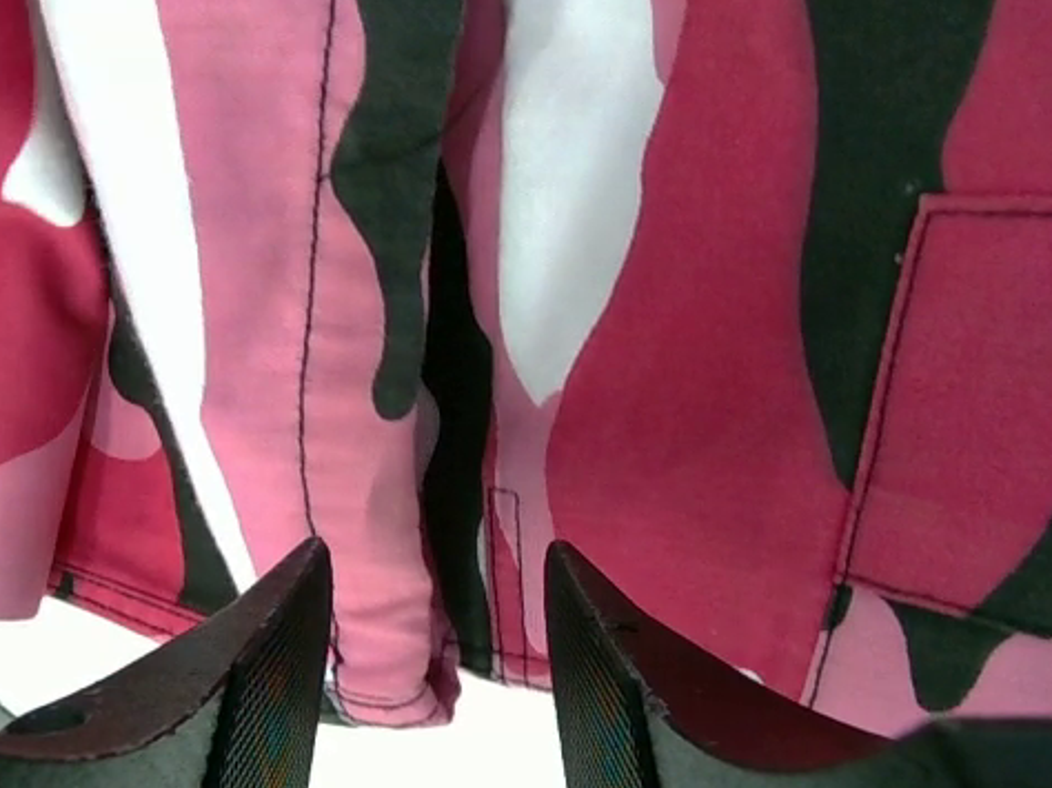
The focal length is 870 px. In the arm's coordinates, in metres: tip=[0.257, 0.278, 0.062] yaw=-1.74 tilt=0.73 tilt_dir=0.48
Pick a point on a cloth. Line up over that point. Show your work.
Cloth: at (715, 256)
Going straight down, the gripper lands at: (513, 499)
Offset right in the picture ~ 0.036 m
Offset up in the picture ~ 0.051 m
Picture right, in the arm's axes = (cos(yaw), sin(yaw)) = (cos(-1.74), sin(-1.74)) = (-0.168, -0.986)
Picture up, in the arm's axes = (-sin(yaw), cos(yaw)) = (0.986, -0.168)
Move = offset right * picture right + offset up * picture up = 0.036 * (-0.168, -0.986) + 0.051 * (0.986, -0.168) = (0.044, -0.044) m
New position = tip + move = (0.257, 0.278) + (0.044, -0.044) = (0.301, 0.234) m
Length of the move = sqrt(0.044**2 + (-0.044)**2) = 0.062 m
Lined up already (within 0.02 m)? 0.062 >= 0.02, so no
